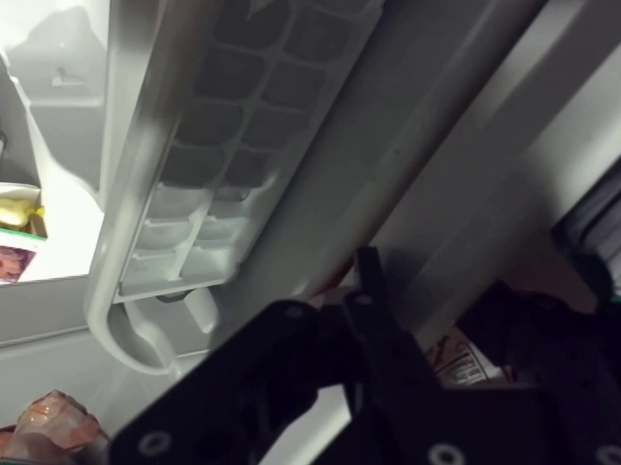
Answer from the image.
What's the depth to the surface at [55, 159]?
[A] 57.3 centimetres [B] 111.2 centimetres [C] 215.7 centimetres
A
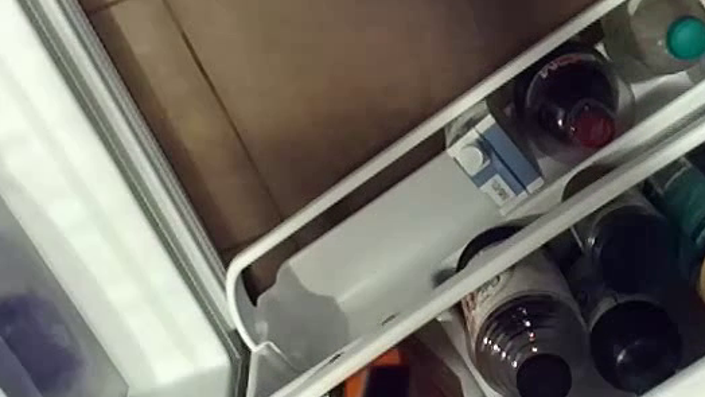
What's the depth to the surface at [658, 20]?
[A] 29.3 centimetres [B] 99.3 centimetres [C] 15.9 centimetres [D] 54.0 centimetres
B
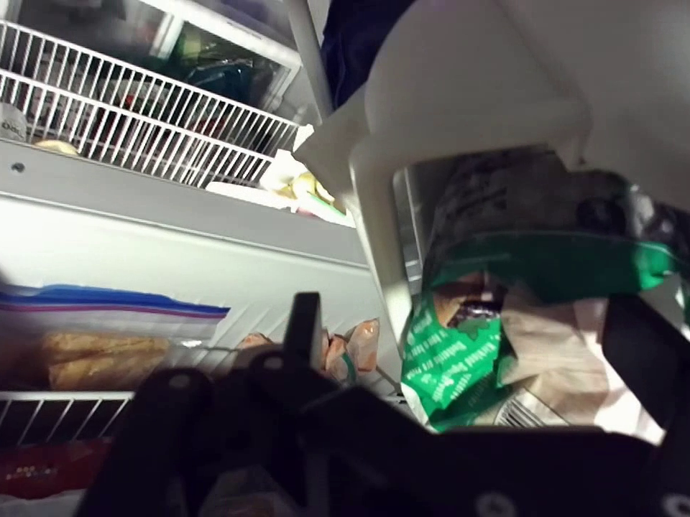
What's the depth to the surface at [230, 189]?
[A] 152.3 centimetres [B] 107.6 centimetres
B
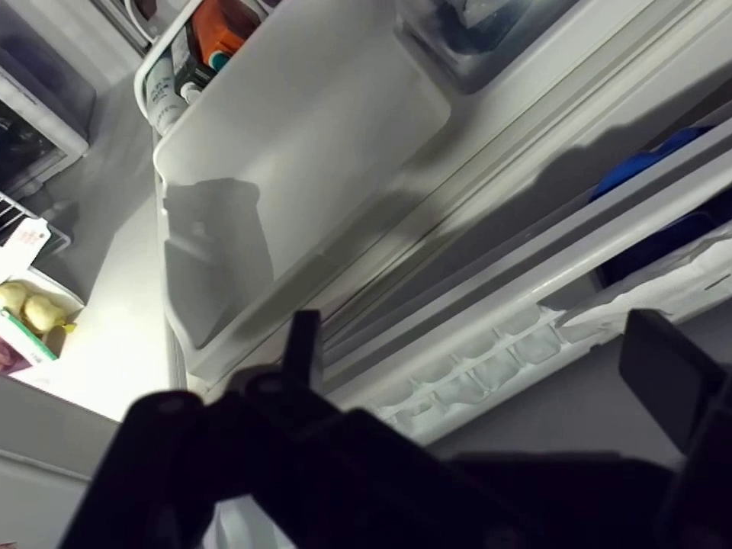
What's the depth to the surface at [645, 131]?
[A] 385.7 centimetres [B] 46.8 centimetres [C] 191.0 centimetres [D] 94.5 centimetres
B
